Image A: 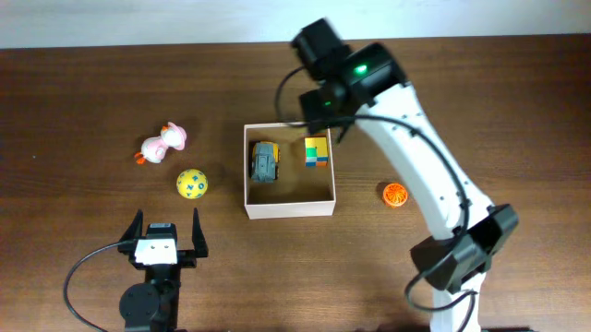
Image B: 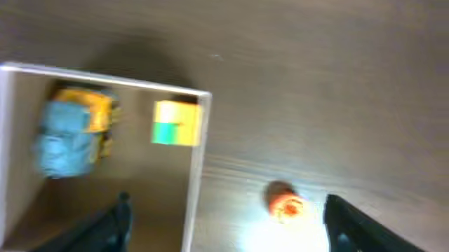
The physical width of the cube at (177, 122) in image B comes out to 0.057 m.
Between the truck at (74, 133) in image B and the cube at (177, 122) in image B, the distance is 0.111 m.
